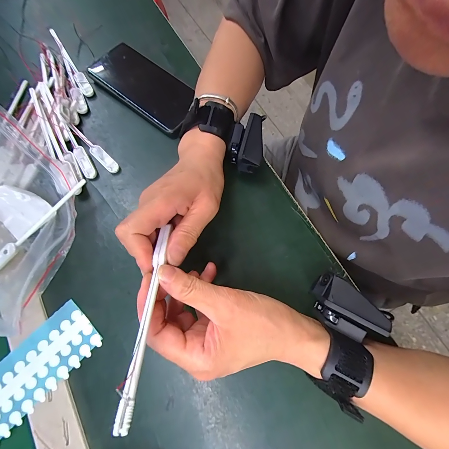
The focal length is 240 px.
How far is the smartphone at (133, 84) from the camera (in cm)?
32.8
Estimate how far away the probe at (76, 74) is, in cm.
35.0
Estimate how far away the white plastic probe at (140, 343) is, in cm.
16.6
